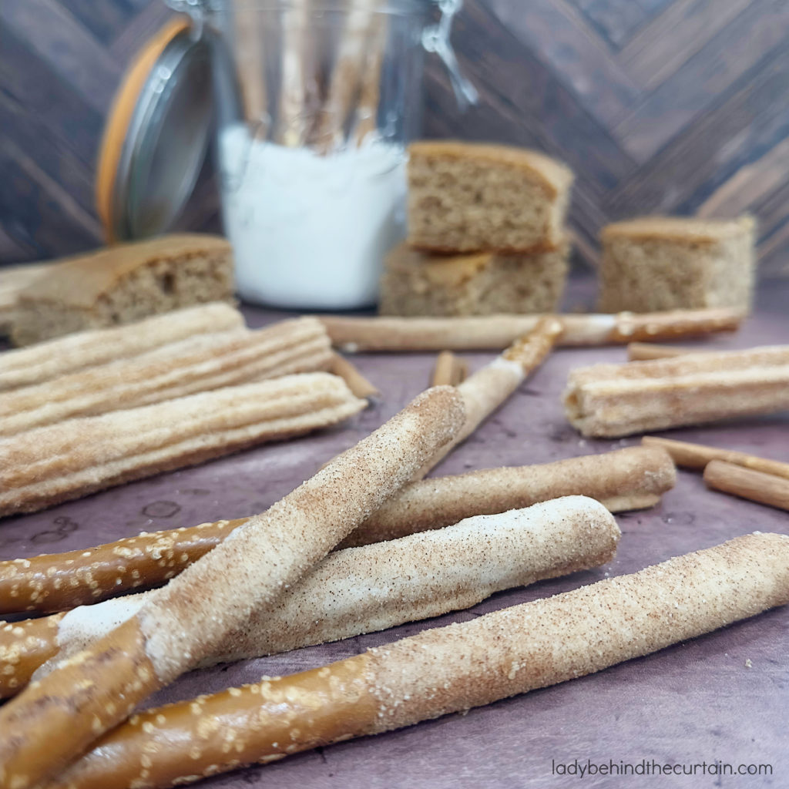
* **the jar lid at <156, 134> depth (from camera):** 47 cm
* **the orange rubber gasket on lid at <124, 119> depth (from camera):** 46 cm
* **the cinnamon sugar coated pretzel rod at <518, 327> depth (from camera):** 45 cm
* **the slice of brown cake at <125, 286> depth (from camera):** 43 cm
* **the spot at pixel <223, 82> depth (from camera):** 48 cm
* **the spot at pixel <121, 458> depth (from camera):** 34 cm
